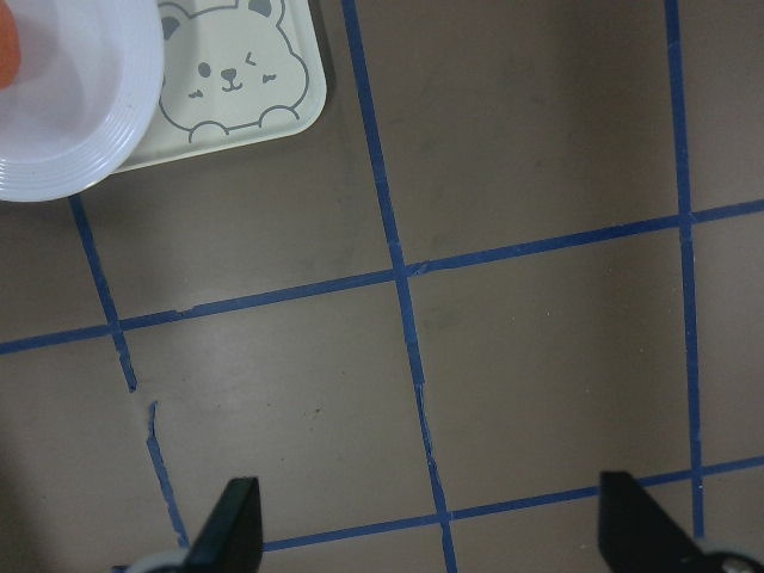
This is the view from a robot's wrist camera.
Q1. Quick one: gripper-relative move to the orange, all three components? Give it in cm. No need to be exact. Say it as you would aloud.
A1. Left by twenty-eight centimetres / up by twenty-one centimetres / forward by twenty-six centimetres.

